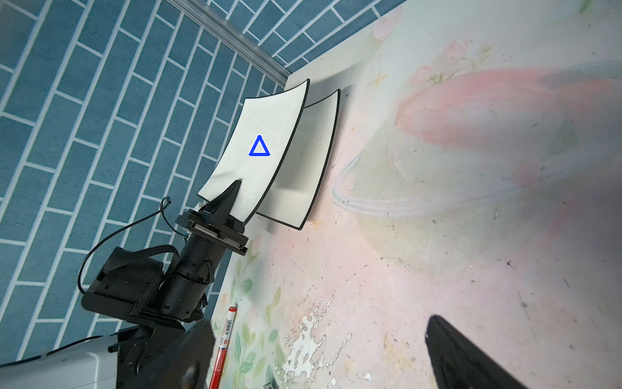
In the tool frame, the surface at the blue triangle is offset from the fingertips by 9 centimetres left, 0 centimetres up and 31 centimetres forward.
